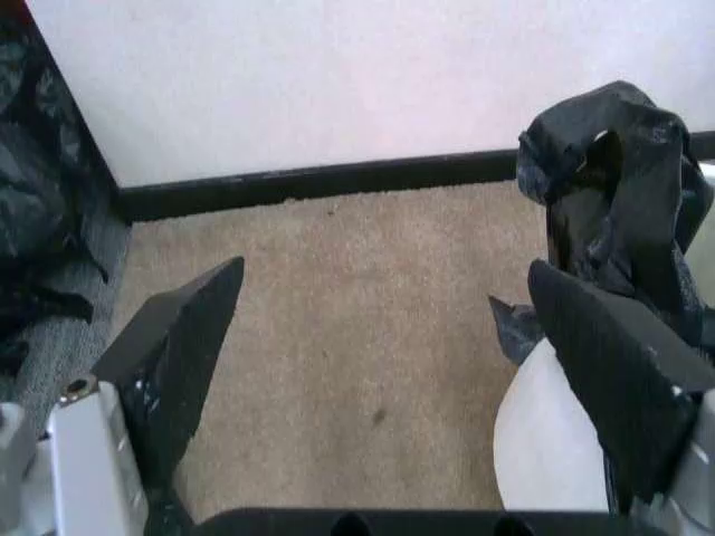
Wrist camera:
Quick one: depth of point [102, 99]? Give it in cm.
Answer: 49.2 cm.
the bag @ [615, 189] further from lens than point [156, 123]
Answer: No.
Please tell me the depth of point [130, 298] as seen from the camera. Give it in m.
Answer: 0.551 m.
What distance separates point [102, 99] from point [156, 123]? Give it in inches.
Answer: 2.7 in.
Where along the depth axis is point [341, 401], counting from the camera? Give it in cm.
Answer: 48.8 cm.
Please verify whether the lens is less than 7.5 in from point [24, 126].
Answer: No.
